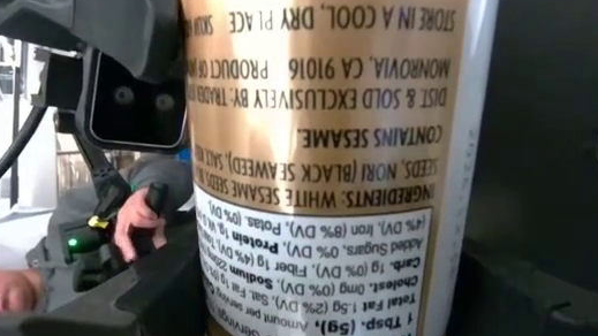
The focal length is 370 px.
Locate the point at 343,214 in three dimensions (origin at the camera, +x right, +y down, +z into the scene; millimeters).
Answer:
(7, 8, 61)

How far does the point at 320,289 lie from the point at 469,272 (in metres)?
0.038

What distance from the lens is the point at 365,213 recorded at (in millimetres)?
61

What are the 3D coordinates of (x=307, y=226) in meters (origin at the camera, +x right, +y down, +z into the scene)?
(0.001, 0.010, 0.062)

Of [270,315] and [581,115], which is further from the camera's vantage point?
[581,115]

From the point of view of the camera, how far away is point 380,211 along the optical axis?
0.202ft

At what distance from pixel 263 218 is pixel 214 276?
0.020 m

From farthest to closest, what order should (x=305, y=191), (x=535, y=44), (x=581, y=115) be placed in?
(x=535, y=44), (x=581, y=115), (x=305, y=191)

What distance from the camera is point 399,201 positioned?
62 millimetres

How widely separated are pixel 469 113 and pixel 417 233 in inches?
0.88

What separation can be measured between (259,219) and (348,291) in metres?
0.020

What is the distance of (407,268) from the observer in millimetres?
66

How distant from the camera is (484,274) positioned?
3.06 inches

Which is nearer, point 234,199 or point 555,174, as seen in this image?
point 234,199

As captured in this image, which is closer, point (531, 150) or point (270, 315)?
point (270, 315)

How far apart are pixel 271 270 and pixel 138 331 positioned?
0.024m

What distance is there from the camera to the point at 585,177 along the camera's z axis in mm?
335

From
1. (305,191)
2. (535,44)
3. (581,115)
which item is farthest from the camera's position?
(535,44)

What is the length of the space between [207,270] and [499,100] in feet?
1.364

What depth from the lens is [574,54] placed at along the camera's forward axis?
341mm

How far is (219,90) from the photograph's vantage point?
63mm

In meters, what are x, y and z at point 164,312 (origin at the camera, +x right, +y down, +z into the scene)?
(-0.026, 0.027, 0.069)

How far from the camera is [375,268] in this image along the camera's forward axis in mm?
64
